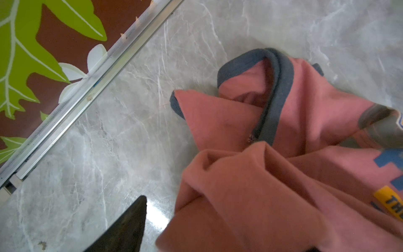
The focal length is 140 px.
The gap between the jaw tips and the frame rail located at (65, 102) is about 258 millimeters.
